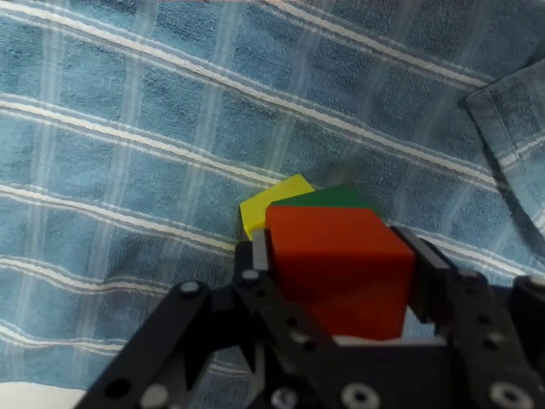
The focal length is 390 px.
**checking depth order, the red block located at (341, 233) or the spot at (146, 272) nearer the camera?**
The red block located at (341, 233).

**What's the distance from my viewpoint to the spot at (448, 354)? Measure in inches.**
3.6 in.

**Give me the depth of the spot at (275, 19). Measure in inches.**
9.5 in.

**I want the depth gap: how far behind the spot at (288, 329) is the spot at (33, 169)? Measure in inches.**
6.3 in.

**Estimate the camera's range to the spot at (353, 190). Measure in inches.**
11.1 in.

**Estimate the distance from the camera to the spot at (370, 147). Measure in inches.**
10.7 in.

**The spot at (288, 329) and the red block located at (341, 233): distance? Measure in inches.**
2.7 in.

